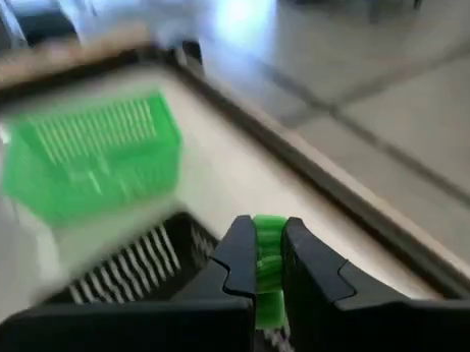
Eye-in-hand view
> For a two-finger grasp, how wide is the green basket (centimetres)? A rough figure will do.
approx. 15 cm
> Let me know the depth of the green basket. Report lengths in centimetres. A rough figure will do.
approx. 36 cm
